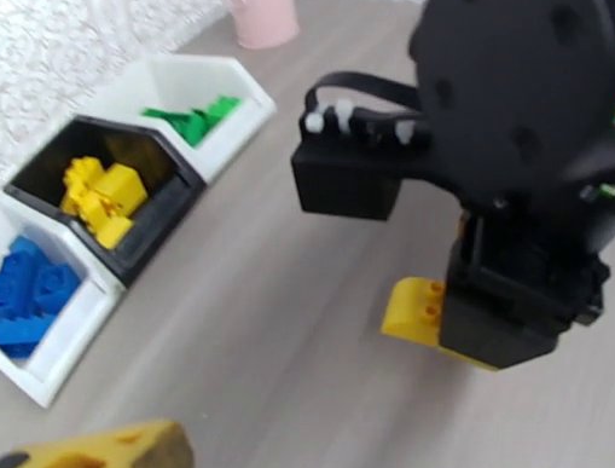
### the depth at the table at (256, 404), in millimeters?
323 millimeters

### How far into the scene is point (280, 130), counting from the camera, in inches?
20.6 inches

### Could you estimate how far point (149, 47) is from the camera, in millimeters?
721 millimeters

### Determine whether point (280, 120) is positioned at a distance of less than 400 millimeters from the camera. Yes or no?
no

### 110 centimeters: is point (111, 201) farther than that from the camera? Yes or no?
no

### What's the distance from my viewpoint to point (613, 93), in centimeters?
7.8 centimeters

